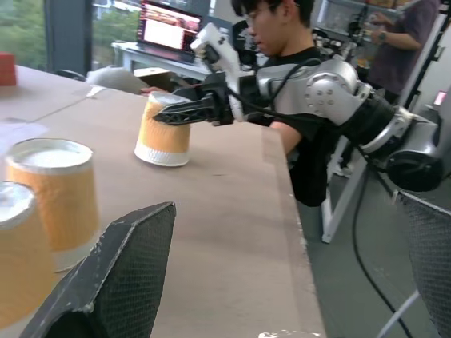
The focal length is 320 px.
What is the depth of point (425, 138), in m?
0.357
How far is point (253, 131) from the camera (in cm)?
67.9
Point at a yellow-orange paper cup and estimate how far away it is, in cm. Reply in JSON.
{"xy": [53, 167], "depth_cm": 21.7}
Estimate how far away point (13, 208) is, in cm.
16.9
